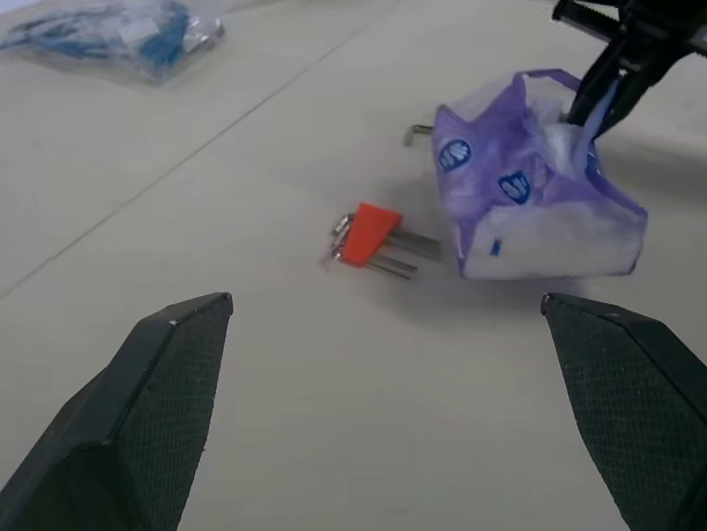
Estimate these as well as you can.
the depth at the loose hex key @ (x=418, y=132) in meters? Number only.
0.377
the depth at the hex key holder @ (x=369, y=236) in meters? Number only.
0.283
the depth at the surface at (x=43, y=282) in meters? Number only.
0.261
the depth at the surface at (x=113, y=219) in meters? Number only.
0.299
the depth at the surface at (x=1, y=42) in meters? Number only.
0.471
